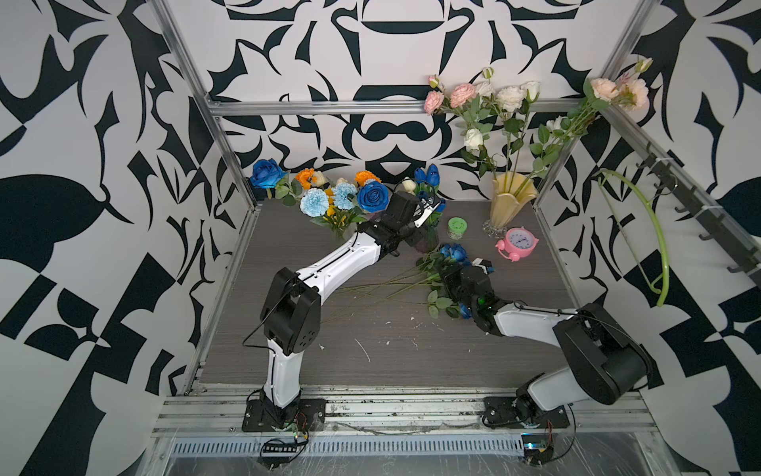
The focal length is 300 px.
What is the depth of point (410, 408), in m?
0.77
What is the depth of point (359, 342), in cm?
87.5
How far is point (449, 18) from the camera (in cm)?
78.5
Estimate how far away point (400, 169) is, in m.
1.16
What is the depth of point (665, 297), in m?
0.68
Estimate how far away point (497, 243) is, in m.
1.10
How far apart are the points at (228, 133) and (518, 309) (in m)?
1.02
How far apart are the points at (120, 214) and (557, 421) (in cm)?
112.2
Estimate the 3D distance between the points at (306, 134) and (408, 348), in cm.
77.8
